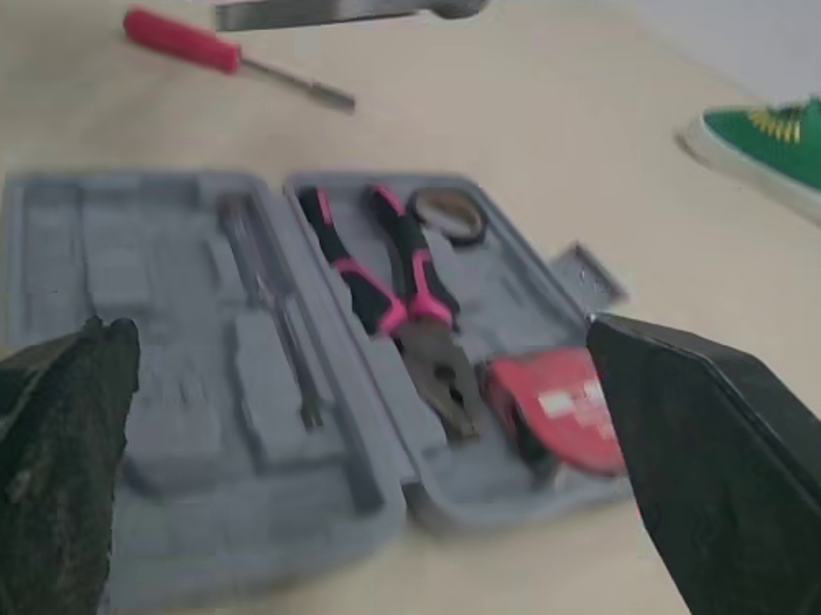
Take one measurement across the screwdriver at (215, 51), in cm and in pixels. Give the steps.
True size ≈ 16.9 cm
Opposite edges: (123, 21), (354, 98)
Size in pixels = √((354 - 123)² + (98 - 21)²) = 243 px
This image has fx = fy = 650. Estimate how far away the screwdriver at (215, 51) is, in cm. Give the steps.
Depth = focal length · true size / size in pixels = 650 · 16.9 / 243 = 45.2 cm
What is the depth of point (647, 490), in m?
0.08
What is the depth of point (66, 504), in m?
0.07
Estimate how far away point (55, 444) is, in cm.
6.7
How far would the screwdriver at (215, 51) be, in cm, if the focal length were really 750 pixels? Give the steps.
Depth = focal length · true size / size in pixels = 750 · 16.9 / 243 = 52.2 cm
